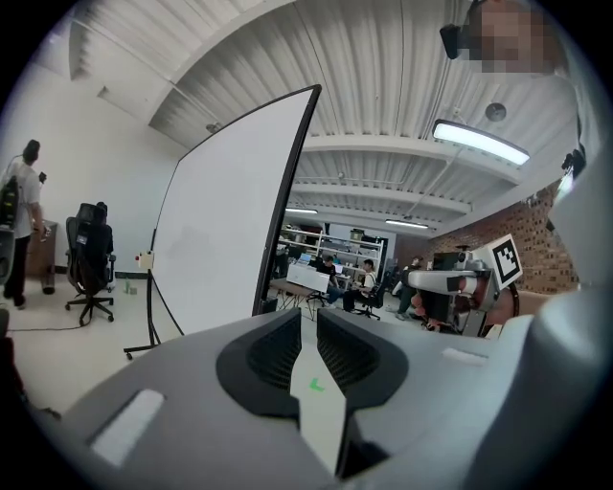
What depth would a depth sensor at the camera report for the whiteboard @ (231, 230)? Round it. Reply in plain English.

Roughly 13 in from the viewpoint.

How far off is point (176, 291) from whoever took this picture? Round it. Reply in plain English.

Looks like 17 in.

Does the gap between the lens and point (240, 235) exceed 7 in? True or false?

True

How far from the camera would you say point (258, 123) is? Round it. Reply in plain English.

Around 15 in.

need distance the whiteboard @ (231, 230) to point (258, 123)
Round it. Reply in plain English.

Just about 14 in.

